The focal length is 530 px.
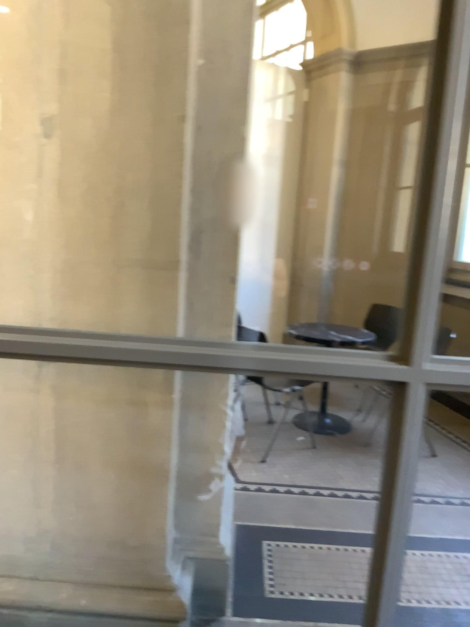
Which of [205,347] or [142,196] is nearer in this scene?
[205,347]

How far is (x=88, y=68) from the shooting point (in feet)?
5.15

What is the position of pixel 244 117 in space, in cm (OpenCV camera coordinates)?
(3, -65, 177)

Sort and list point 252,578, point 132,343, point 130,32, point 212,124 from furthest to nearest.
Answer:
point 252,578 → point 212,124 → point 130,32 → point 132,343

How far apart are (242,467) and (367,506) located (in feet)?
2.50

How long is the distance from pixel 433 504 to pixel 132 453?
1917 mm

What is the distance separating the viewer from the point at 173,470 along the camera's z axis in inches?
77.2

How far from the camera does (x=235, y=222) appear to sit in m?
1.87

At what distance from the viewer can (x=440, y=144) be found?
1179mm

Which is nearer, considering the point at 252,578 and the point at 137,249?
the point at 137,249

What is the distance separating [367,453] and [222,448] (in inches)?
73.3

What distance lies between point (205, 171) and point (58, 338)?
31.9 inches

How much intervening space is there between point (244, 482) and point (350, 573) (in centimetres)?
89

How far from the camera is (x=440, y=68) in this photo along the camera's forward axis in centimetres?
118

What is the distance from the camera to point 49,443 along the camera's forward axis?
1.78m

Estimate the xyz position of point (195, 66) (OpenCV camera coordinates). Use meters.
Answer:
(-0.13, -0.77, 1.64)

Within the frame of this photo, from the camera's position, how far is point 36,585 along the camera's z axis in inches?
71.3

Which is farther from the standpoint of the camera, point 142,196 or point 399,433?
point 142,196

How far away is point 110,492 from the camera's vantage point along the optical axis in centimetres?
180

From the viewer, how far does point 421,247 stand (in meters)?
1.26

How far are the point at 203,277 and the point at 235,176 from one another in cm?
36

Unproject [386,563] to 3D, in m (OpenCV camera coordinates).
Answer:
(0.39, 0.65, 1.35)

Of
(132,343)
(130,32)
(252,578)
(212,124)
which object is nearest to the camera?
(132,343)
